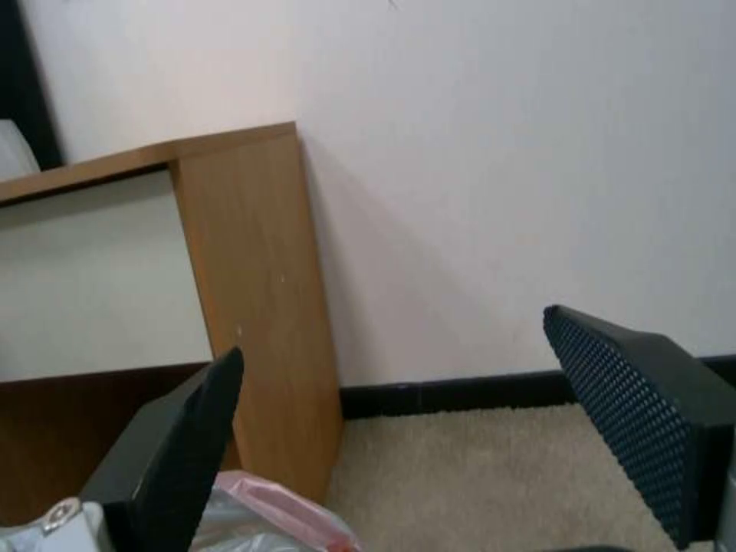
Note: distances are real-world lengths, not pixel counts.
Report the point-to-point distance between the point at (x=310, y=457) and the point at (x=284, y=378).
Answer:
~12.8cm
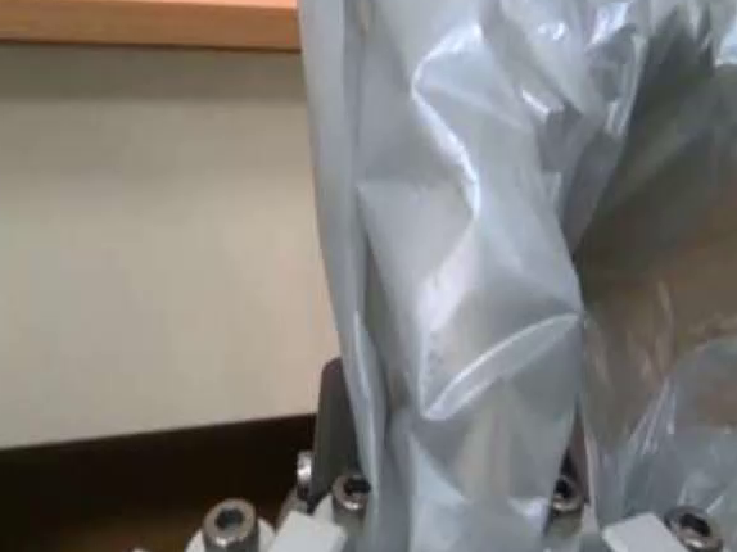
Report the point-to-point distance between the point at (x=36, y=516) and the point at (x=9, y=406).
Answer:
~39.7cm
